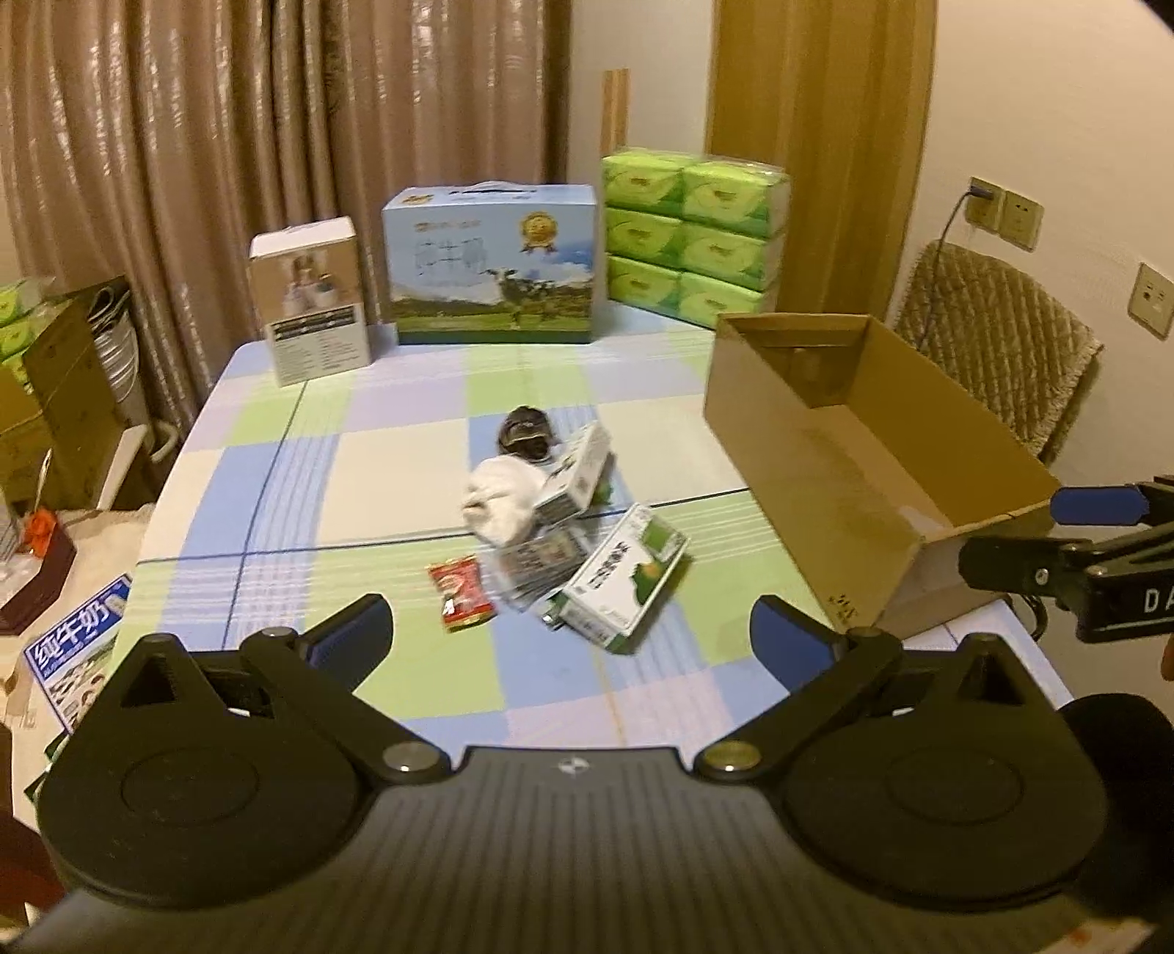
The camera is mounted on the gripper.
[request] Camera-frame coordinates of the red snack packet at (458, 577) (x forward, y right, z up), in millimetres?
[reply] (408, -88, -84)
